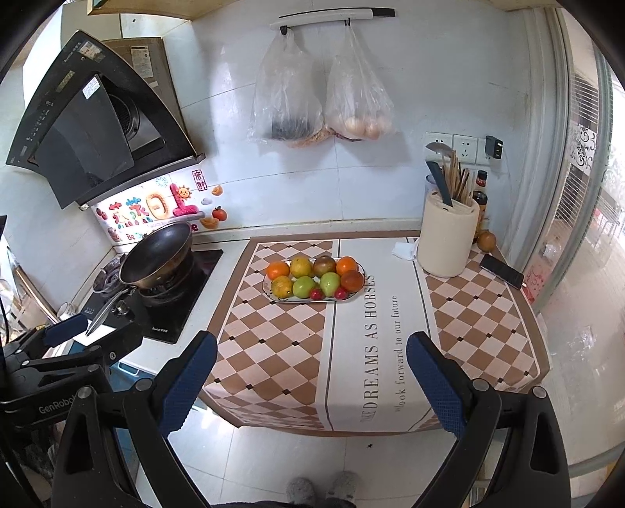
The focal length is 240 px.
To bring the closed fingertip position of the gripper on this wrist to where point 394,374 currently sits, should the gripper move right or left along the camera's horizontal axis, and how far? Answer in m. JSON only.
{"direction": "right", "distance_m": 0.167}

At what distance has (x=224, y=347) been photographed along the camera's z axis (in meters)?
0.538

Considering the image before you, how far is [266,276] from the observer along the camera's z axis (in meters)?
0.663

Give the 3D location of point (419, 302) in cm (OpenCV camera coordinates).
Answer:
(26.8, 9.0, 55.0)

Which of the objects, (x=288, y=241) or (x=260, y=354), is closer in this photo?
(x=260, y=354)

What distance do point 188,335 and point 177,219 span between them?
50.6cm

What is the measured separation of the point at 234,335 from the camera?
0.563m

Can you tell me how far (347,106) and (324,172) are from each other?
0.243 metres

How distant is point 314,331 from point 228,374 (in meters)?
0.223

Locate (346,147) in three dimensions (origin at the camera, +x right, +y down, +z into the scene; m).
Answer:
(0.100, -0.332, 0.616)

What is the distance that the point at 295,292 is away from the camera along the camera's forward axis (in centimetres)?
58.6

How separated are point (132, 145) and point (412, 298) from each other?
3.134 feet

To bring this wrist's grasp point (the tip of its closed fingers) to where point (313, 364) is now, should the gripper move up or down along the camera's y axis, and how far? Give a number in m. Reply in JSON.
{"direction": "down", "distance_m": 0.171}

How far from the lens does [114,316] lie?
0.657 metres

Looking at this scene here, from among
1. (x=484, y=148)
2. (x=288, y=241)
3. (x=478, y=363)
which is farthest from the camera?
(x=288, y=241)

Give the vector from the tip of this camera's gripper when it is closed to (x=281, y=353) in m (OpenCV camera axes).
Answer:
(-0.066, 0.157, 0.381)

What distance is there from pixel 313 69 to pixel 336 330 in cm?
62.6

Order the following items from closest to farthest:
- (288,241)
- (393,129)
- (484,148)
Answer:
(393,129)
(484,148)
(288,241)

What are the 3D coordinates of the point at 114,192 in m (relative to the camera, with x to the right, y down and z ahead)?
(-0.749, -0.279, 0.661)

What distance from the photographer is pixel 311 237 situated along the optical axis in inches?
32.04

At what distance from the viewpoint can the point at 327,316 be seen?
0.566m

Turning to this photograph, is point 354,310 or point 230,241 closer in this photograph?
point 354,310

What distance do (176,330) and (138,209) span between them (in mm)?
613

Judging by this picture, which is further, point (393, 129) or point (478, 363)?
point (393, 129)

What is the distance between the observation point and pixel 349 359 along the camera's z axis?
1.561ft

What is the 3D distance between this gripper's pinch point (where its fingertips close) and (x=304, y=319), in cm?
45.1

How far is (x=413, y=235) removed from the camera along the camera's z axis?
29.24 inches
